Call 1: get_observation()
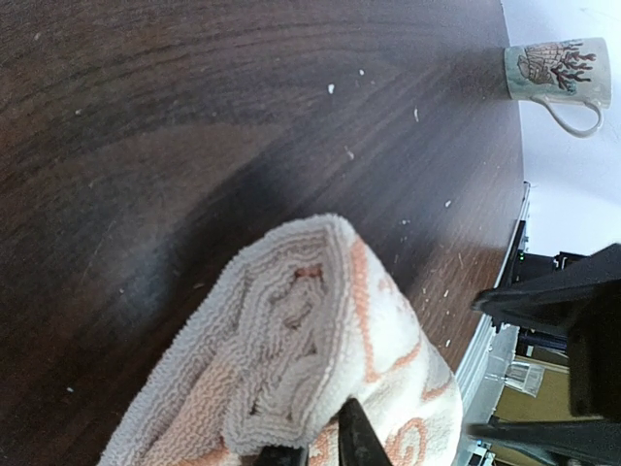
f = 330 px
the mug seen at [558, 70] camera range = 282 millimeters
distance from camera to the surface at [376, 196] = 134 millimeters
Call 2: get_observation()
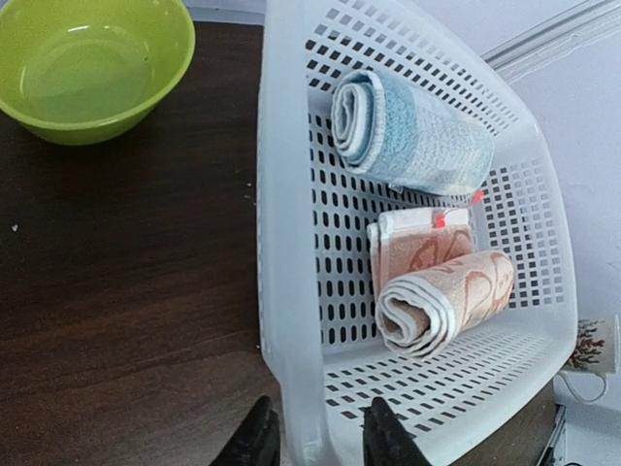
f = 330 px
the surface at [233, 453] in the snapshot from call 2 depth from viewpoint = 62 millimeters
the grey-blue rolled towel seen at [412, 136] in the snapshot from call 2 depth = 207 millimeters
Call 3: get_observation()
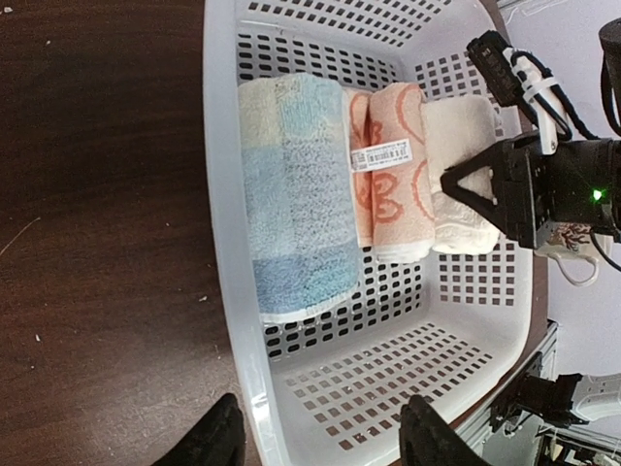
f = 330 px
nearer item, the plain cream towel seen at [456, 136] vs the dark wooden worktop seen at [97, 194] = The dark wooden worktop
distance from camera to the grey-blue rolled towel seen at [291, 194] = 171 millimeters
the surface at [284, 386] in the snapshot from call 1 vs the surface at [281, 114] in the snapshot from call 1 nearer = The surface at [284, 386] in the snapshot from call 1
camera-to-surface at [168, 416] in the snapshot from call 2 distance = 145 millimeters
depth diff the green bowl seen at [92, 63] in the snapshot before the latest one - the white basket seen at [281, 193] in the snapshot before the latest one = 42 millimeters
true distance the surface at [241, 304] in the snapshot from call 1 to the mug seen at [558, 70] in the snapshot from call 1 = 430 millimeters
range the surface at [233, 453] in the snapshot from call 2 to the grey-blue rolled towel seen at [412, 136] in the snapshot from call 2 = 206 millimeters
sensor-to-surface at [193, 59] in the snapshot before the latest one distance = 190 millimeters
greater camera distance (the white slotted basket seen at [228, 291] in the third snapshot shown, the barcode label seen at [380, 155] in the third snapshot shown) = The barcode label
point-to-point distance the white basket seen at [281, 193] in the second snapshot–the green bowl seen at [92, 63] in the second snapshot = 155 millimeters
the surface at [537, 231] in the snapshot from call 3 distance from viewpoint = 171 millimeters
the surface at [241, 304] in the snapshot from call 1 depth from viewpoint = 77 millimeters
